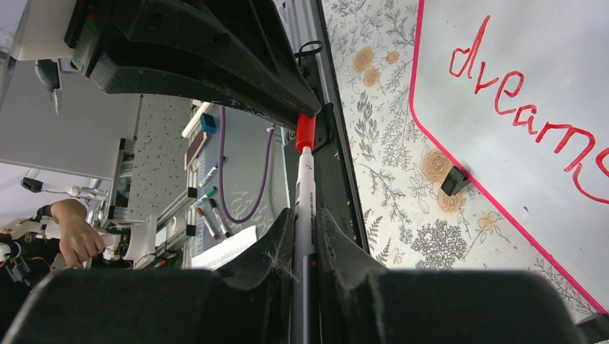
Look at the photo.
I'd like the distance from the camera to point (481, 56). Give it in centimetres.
Approximately 22.3 centimeters
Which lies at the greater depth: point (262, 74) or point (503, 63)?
Point (503, 63)
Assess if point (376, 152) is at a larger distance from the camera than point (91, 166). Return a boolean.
False
